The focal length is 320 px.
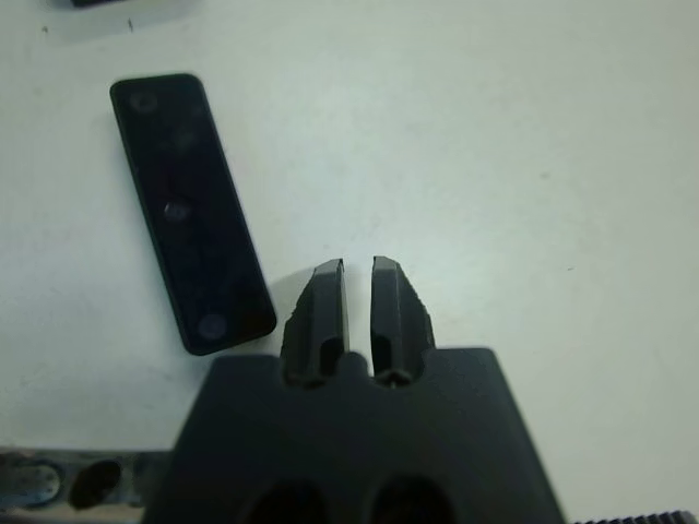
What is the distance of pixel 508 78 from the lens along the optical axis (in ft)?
0.54

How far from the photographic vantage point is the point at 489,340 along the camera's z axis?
143 mm

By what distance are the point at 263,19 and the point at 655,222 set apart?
22.9 centimetres

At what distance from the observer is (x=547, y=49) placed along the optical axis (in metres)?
0.18

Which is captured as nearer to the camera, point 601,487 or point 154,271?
point 154,271

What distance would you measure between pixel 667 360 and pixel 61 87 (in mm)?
301

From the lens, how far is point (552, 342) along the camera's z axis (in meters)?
0.15

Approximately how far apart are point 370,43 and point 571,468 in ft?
0.70

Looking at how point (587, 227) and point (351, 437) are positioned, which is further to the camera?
point (587, 227)

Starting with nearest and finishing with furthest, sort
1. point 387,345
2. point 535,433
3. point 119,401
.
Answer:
point 387,345 → point 119,401 → point 535,433

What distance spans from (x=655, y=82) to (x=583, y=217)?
5.03 inches

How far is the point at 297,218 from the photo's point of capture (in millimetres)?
125

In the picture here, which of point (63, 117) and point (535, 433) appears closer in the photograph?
point (63, 117)

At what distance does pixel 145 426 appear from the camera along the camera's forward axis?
0.10 m

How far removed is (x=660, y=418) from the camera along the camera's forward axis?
169mm

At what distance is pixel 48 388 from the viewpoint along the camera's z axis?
0.10 meters

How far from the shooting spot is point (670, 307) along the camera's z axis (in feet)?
0.59

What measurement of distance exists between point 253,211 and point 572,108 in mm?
179

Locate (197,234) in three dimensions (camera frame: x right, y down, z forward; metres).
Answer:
(-0.052, -0.014, 0.102)

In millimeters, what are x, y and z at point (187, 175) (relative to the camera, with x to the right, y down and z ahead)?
(-55, -33, 103)

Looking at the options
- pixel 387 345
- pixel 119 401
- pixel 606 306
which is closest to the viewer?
pixel 387 345

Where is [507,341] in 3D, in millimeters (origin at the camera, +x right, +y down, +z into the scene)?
(66, 27, 146)

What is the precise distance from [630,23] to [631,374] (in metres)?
0.23
